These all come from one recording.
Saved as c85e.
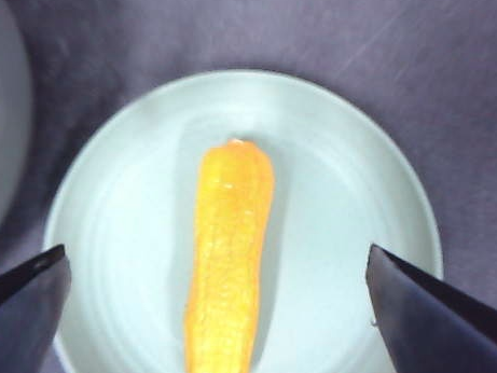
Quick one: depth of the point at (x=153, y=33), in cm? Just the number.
29.1
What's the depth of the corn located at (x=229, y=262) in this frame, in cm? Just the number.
23.4
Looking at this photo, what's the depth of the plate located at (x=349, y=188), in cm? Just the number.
26.9
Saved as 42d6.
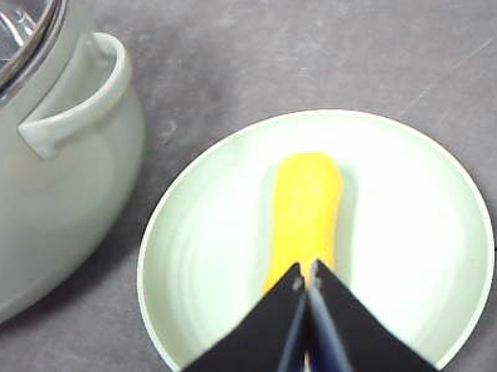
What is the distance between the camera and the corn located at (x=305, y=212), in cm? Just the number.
31.4
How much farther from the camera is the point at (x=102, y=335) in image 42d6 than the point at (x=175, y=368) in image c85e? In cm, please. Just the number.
8.1
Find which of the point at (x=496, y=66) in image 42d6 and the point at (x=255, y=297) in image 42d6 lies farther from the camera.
point at (x=496, y=66) in image 42d6
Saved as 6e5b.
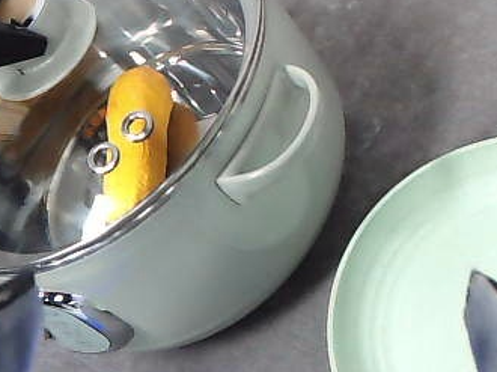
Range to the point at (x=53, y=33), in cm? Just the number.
36.1
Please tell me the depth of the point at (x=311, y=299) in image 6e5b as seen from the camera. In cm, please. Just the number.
41.0
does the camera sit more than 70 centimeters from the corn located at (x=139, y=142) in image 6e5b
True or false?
false
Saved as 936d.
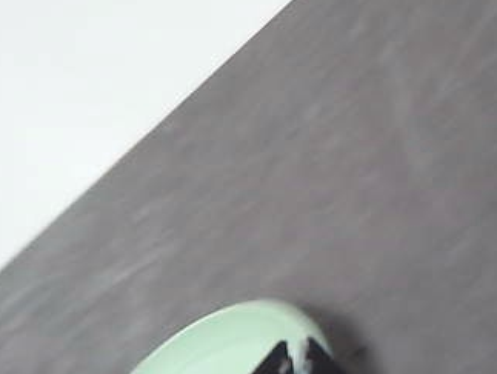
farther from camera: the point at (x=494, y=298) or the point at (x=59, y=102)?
point at (x=59, y=102)
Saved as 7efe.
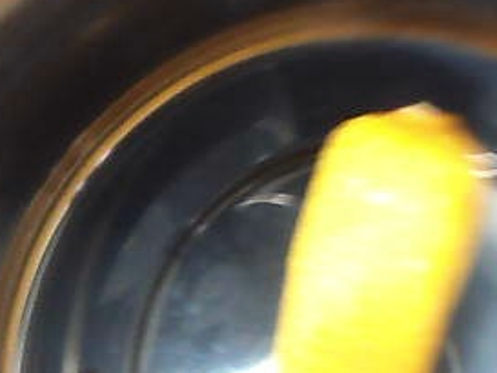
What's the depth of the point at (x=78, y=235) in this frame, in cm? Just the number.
23.1
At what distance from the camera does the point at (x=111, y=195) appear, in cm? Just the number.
23.3
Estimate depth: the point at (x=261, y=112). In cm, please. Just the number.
23.3
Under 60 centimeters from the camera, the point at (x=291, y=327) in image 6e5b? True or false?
true
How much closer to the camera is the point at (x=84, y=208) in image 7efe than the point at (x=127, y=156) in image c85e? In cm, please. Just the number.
3.7
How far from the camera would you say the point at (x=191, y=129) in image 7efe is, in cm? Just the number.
23.3
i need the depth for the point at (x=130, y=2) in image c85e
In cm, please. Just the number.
29.4
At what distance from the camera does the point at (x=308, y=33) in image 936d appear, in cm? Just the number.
64.6
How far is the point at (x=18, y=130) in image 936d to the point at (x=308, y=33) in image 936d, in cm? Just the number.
35.3
